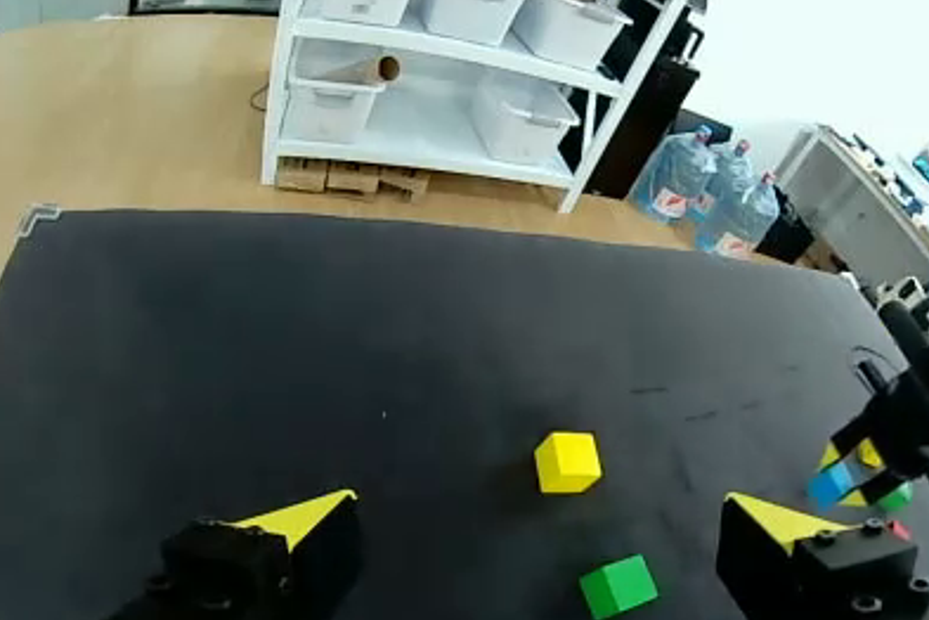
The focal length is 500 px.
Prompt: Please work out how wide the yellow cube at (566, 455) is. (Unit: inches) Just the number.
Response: 1.5

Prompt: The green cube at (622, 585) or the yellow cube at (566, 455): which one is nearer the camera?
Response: green cube

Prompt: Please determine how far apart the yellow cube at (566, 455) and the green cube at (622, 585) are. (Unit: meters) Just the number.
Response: 0.088

